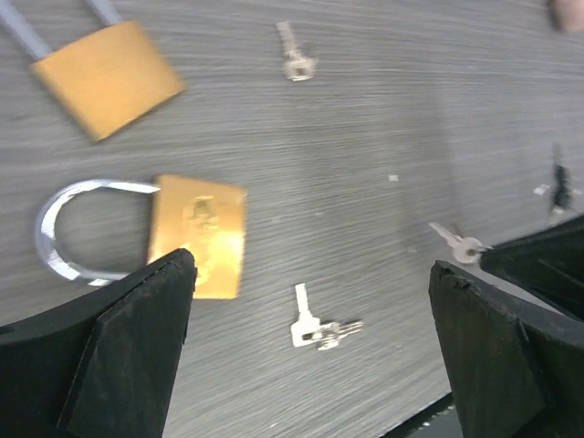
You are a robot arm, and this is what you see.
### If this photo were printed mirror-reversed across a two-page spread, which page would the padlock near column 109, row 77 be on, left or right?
right

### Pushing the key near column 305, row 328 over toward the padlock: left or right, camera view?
left

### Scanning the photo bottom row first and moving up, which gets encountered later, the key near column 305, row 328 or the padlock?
the padlock

